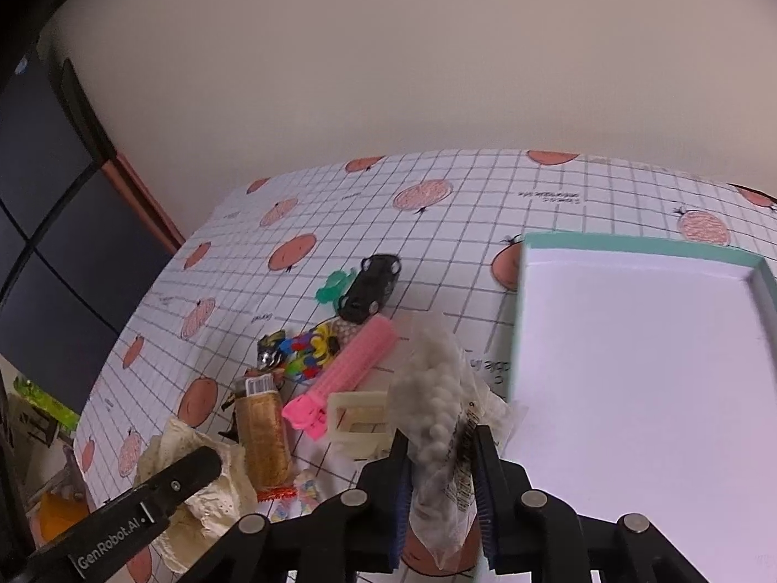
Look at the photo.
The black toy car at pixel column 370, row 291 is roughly 3.4 cm across.
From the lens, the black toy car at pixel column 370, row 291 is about 28.5 cm away.
